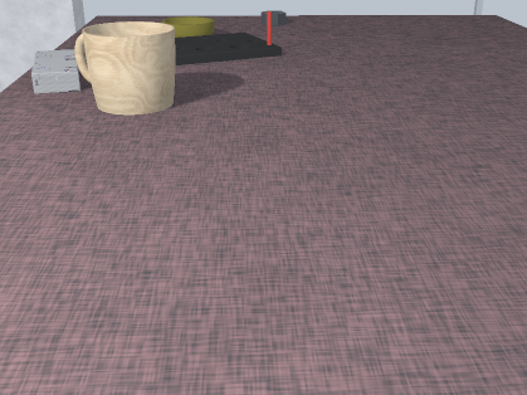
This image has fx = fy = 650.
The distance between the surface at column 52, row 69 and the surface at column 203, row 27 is 12.7 inches.
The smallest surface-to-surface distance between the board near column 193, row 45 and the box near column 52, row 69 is 4.5 inches.
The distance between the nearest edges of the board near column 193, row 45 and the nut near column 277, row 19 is 5.4 inches.
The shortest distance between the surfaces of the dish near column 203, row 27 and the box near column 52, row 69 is 7.8 inches.
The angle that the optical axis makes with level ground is 24°.
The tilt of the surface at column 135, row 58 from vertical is 2°.
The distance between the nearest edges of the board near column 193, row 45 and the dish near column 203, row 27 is 0.4 inches.
